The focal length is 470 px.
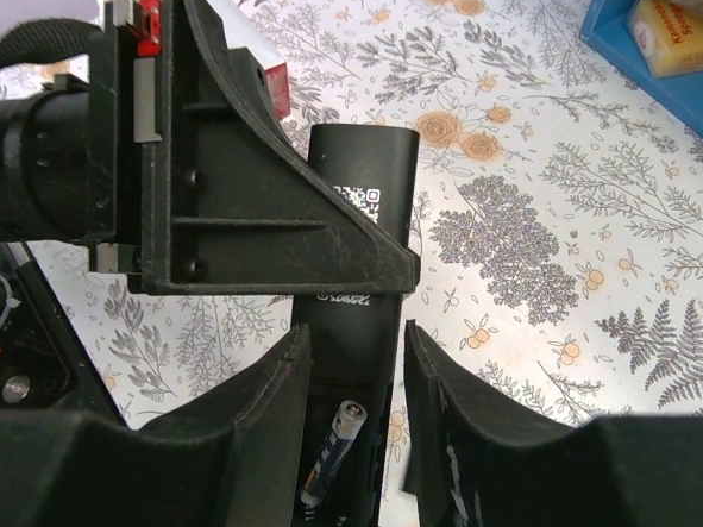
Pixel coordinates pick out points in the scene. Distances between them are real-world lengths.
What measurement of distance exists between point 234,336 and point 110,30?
0.233 metres

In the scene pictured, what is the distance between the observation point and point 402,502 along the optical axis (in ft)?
0.934

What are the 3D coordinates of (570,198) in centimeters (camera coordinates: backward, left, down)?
(-36.3, -17.2, -5.1)

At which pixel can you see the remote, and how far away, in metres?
(378, 164), 0.160 metres

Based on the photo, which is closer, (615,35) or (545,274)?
(545,274)

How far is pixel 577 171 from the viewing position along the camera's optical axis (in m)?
0.373

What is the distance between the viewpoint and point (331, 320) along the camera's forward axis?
163 mm

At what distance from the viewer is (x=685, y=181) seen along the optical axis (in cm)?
35.8

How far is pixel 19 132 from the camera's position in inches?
6.47

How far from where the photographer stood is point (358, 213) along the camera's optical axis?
0.154 m

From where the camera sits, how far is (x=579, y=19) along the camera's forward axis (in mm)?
445

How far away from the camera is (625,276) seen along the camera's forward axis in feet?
1.085

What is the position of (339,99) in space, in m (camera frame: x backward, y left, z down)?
(-0.434, 0.011, -0.151)

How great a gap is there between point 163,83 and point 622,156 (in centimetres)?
36.0

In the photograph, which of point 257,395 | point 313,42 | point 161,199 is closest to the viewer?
point 257,395

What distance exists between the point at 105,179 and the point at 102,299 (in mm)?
259

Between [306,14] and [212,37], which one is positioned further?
[306,14]

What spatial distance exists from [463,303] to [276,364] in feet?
0.818
